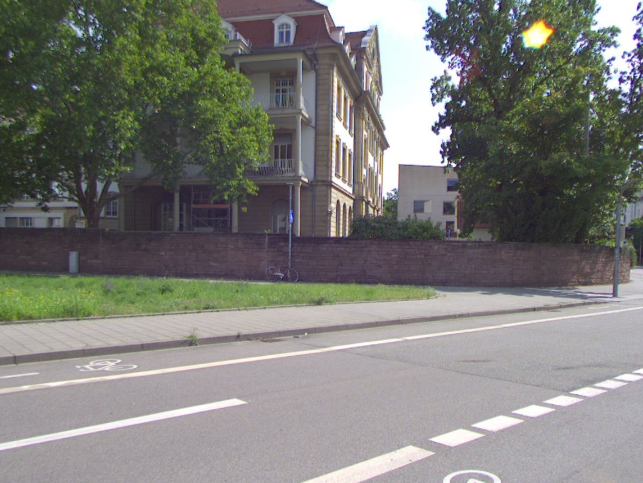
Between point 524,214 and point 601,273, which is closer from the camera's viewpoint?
point 524,214

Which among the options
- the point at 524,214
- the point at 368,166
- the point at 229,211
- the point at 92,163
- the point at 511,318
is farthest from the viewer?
the point at 368,166

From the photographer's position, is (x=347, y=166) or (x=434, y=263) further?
(x=347, y=166)

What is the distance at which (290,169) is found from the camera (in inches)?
1593

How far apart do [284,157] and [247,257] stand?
38.8 feet

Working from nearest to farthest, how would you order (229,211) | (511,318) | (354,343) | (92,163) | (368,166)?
(354,343) → (511,318) → (92,163) → (229,211) → (368,166)

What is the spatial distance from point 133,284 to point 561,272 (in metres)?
23.1

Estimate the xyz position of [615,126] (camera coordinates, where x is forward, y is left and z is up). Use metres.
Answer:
(33.67, -16.94, 6.33)

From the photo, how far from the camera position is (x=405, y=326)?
13194mm

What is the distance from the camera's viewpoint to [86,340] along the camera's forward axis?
355 inches

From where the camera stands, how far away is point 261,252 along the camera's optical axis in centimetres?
2757

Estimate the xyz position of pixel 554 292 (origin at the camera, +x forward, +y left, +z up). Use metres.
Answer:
(25.98, -10.56, -2.24)

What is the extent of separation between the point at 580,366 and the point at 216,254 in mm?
21561

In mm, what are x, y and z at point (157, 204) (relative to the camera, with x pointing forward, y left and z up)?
(42990, 12786, 2782)

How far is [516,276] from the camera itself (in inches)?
1183

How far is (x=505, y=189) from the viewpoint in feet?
105

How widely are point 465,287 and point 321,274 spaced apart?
22.2ft

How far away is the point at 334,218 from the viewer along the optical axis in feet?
135

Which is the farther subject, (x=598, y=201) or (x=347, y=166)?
(x=347, y=166)

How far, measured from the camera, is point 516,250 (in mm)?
30064

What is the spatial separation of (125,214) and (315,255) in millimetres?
21822

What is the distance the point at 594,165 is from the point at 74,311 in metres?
26.9

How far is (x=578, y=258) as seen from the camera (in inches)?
1277
